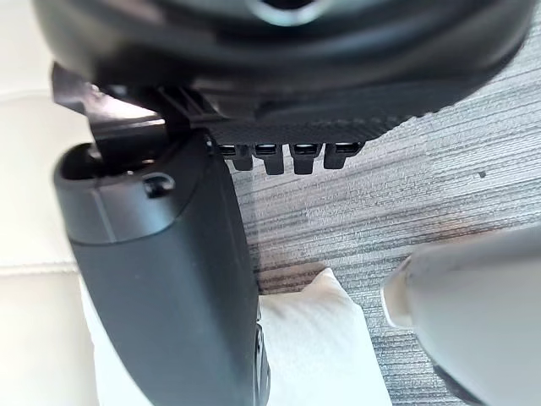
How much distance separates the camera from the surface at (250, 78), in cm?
4.5 centimeters

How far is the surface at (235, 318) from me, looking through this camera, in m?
0.065 meters

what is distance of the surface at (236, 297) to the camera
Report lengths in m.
0.067 meters

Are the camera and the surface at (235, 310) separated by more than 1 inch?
yes

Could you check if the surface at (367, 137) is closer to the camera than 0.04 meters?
no

